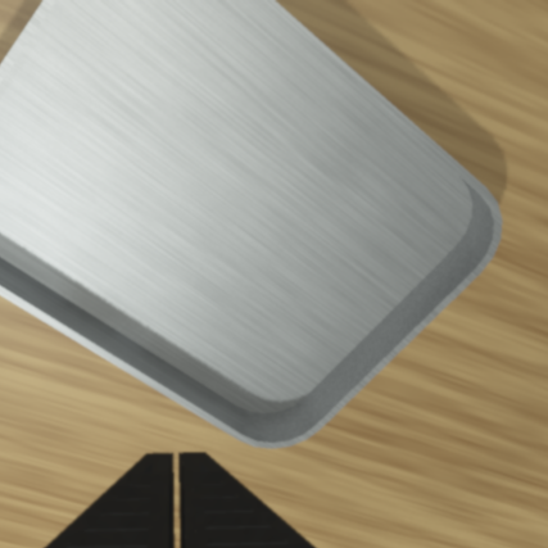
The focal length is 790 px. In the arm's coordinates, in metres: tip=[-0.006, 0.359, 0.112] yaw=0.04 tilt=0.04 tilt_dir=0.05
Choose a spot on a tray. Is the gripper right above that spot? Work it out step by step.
Tray: pixel (208, 207)
Where the gripper would land: (153, 192)
Offset right in the image ≈ 0.017 m
Offset up in the image ≈ -0.006 m
Image right, in the arm's axes = (cos(yaw), sin(yaw)) = (cos(0.04), sin(0.04)) = (0.999, 0.040)
Image up, in the arm's axes = (-sin(yaw), cos(yaw)) = (-0.040, 0.999)
Move = offset right × image right + offset up × image up = 0.017 × (0.999, 0.040) + (-0.006) × (-0.040, 0.999) = (0.017, -0.005) m
New position = tip + move = (-0.006, 0.359) + (0.017, -0.005) = (0.011, 0.354) m
Distance to move = √(0.017² + (-0.005)²) = 0.018 m
Lined up (within 0.02 m)? 0.018 < 0.02, so yes
